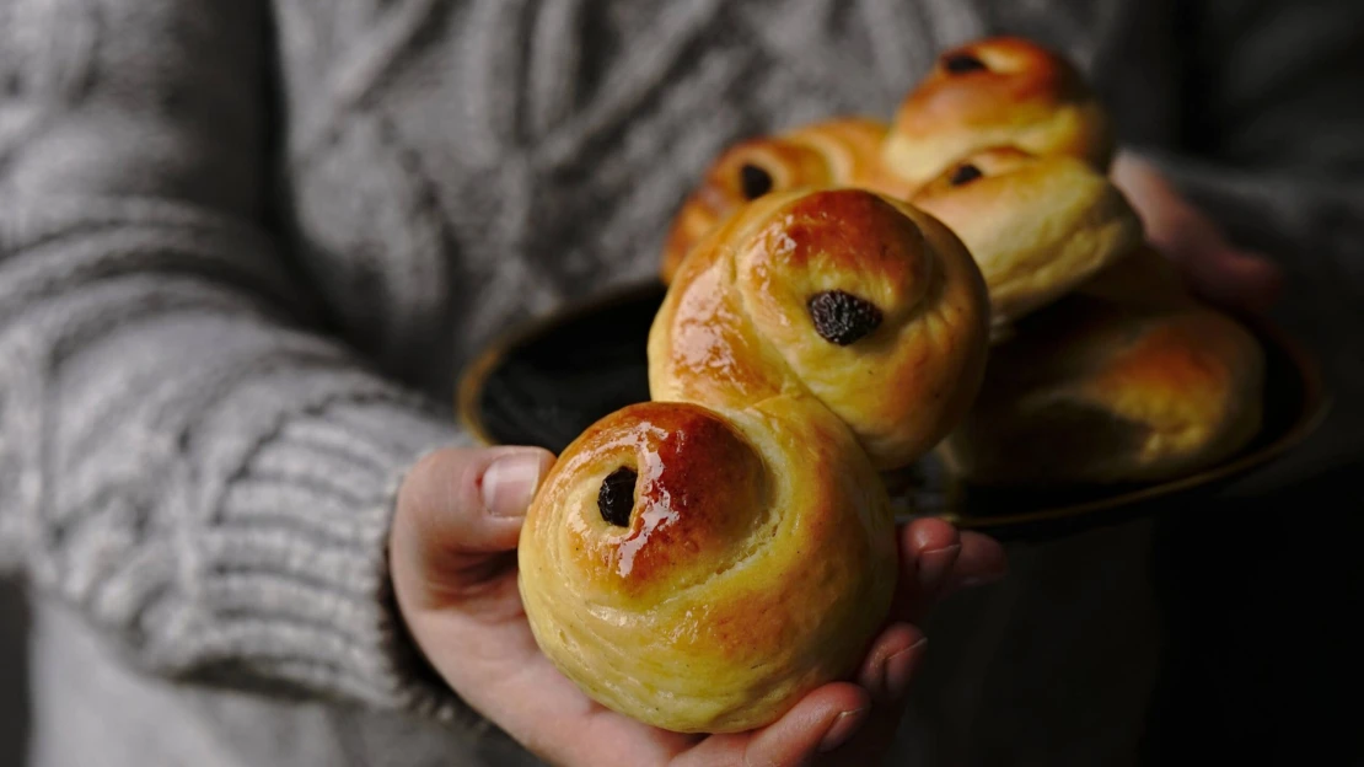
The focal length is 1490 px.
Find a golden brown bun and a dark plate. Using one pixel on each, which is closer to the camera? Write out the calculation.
Golden brown bun: pixel (757, 465), depth ≈ 28.9 cm
Dark plate: pixel (616, 373), depth ≈ 39.2 cm
Depths: 28.9 < 39.2
Closer to the camera: golden brown bun
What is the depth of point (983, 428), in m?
0.36
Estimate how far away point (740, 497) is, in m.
0.28
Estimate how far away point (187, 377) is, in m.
0.45
